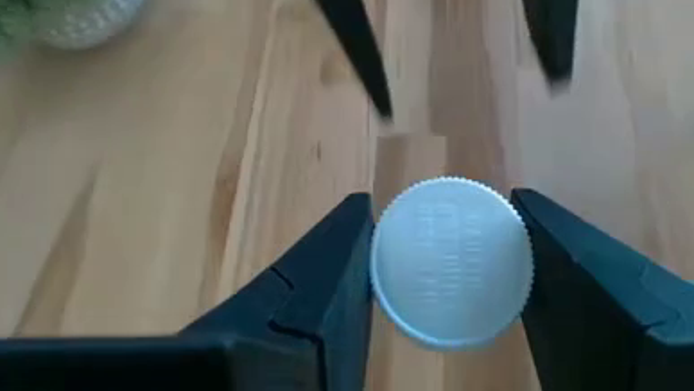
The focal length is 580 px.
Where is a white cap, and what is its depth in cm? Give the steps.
Pixel: (449, 268)
Opposite edges: (451, 178), (451, 348)
Size in the image = 348 - 178 = 170 px
True size ≈ 2.6 cm
Distance = focal length · true size / size in the image = 580 · 2.6 / 170 = 8.9 cm
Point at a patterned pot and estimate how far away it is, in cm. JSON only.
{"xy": [83, 26], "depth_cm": 40.8}
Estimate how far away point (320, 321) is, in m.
0.060
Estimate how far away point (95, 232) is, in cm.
36.9
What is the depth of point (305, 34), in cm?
41.9
